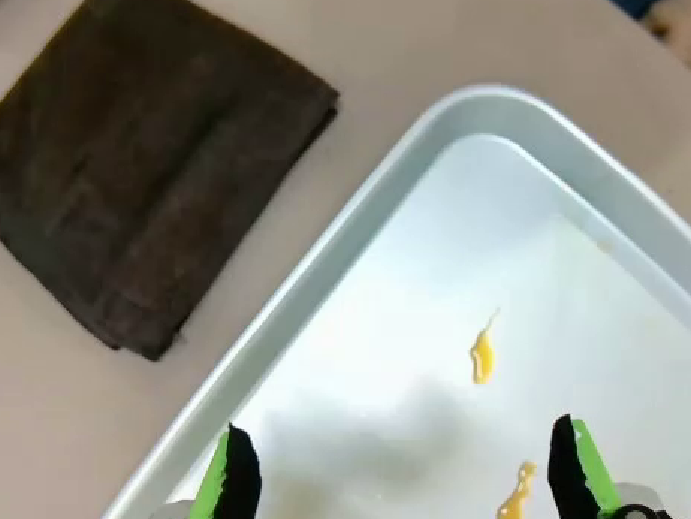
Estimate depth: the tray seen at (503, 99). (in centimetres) That's 25.5 cm.
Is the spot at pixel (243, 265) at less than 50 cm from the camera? Yes
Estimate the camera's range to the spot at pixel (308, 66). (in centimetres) 27.8 cm or so.
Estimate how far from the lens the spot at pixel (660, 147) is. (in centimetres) Somewhere near 28.8 cm.
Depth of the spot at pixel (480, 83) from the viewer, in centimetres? Around 28.5 cm.
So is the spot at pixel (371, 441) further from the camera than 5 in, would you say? Yes
